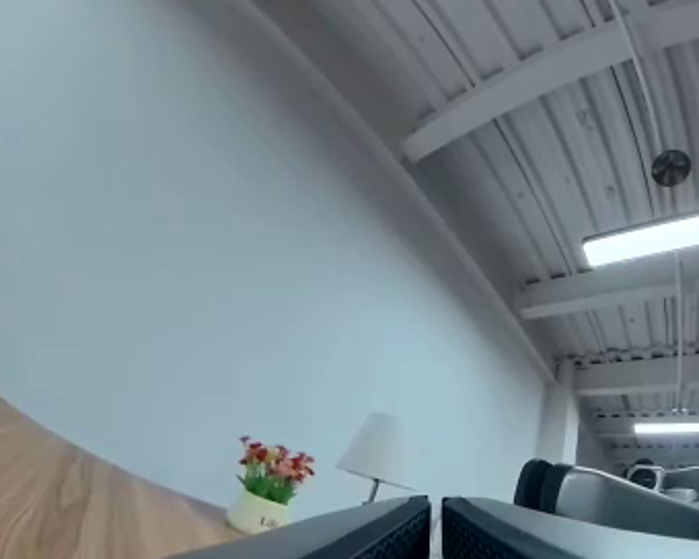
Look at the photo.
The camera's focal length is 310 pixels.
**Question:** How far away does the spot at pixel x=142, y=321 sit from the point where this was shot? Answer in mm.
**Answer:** 1030 mm

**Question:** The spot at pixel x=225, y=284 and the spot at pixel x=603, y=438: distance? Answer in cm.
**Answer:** 455.6 cm

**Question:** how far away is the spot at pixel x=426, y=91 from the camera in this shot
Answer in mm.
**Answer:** 1817 mm

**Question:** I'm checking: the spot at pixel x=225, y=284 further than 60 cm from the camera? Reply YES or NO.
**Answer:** YES

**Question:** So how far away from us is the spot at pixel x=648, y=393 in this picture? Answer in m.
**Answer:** 2.348 m

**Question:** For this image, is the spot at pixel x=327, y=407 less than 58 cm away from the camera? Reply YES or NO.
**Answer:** NO

